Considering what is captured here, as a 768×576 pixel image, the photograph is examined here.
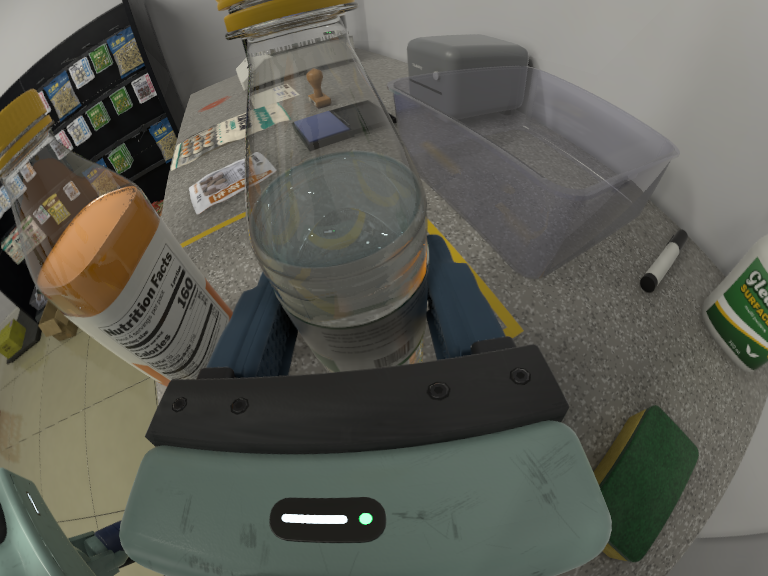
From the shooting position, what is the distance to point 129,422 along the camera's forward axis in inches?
41.60

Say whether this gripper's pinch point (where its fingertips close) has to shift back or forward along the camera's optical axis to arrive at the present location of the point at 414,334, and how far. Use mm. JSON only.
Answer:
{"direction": "back", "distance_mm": 22}

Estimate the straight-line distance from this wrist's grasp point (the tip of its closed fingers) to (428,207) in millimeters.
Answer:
195

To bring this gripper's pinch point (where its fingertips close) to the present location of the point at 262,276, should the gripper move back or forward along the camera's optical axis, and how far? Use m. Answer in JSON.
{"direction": "back", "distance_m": 0.023}

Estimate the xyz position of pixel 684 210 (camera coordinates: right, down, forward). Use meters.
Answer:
(0.393, -0.101, 0.269)

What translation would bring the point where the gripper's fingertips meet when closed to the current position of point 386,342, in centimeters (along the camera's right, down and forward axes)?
(1.4, 3.0, -3.6)

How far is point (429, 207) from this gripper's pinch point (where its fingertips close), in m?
0.195

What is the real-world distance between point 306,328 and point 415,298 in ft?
0.132

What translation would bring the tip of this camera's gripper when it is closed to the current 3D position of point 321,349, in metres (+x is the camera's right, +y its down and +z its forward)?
(-0.012, 0.034, -0.031)

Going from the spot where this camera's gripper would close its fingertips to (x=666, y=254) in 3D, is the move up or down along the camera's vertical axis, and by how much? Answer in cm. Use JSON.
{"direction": "up", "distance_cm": 2.7}

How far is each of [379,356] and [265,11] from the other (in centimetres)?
11.7

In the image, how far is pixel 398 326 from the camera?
0.370 ft

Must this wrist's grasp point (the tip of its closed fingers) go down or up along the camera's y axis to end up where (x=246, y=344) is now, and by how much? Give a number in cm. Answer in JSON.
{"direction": "down", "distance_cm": 2.7}

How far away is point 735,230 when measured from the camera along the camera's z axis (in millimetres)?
201

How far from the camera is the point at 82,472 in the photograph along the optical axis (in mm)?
871

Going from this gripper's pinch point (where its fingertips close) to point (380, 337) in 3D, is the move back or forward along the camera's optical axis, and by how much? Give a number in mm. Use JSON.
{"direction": "back", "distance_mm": 41}

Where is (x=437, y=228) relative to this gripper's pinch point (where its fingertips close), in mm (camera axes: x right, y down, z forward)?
(65, -49, 149)

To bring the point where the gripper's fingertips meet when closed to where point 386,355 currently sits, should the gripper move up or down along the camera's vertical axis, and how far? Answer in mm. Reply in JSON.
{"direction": "down", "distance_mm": 36}

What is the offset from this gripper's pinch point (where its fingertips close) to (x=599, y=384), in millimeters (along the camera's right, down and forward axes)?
(179, 83, 42)
